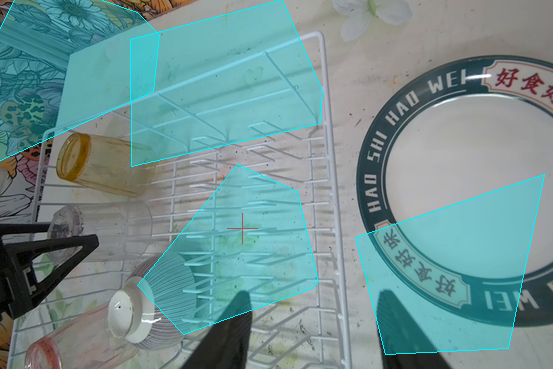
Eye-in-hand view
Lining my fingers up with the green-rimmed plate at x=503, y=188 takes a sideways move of 0.166 m right.
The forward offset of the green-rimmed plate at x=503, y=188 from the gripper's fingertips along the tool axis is 0.119 m.
